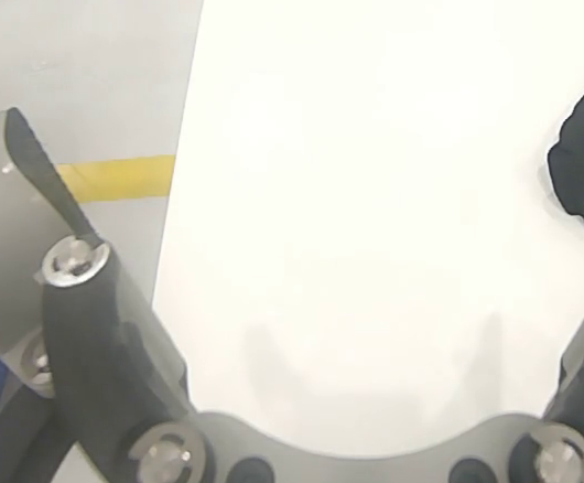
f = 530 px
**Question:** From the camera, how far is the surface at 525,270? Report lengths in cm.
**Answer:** 29.0 centimeters.

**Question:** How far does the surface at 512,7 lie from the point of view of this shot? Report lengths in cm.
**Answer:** 35.3 centimeters.

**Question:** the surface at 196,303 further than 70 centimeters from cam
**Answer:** No.

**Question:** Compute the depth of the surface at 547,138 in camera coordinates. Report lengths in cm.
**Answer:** 31.1 centimeters.

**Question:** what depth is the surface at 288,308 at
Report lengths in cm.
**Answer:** 32.5 centimeters.

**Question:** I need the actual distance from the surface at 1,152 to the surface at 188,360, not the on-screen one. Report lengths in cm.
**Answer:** 25.2 centimeters.

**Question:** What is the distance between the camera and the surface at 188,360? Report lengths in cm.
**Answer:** 33.1 centimeters.

